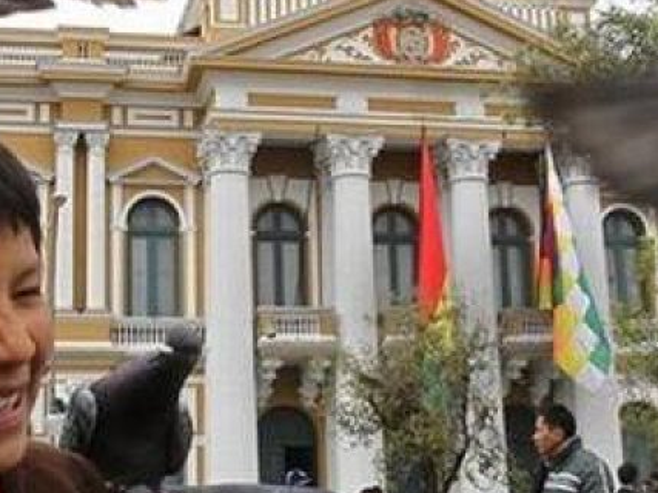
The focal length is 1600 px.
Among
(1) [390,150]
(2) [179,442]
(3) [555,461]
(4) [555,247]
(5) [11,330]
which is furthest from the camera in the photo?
(1) [390,150]

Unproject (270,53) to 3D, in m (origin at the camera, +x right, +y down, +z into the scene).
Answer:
(-0.78, -2.58, 21.39)

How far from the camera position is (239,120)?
2146 cm

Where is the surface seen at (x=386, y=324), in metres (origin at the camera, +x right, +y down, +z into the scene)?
(0.74, 1.00, 20.81)

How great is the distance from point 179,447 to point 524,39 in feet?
52.7

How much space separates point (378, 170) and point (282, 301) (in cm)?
232

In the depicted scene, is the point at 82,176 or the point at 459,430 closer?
the point at 459,430

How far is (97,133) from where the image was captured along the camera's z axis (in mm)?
22697

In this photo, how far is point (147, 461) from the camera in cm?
263

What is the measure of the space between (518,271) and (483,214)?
172 cm

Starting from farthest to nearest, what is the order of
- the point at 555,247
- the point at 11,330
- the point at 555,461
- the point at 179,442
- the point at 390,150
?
1. the point at 390,150
2. the point at 555,247
3. the point at 555,461
4. the point at 179,442
5. the point at 11,330

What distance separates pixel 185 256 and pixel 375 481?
4.64 meters

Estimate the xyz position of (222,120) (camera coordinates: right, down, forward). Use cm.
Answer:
(-141, -168, 2145)

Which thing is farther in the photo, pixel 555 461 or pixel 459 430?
pixel 459 430

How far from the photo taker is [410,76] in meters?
21.4

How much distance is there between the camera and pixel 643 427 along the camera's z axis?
68.8 feet

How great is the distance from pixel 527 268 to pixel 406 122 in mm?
3075

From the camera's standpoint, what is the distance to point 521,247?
75.9ft

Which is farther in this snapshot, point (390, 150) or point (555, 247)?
point (390, 150)

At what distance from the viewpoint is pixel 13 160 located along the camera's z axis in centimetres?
134

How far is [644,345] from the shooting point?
1974cm

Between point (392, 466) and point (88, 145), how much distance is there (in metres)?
6.66

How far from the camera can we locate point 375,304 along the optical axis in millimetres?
21544
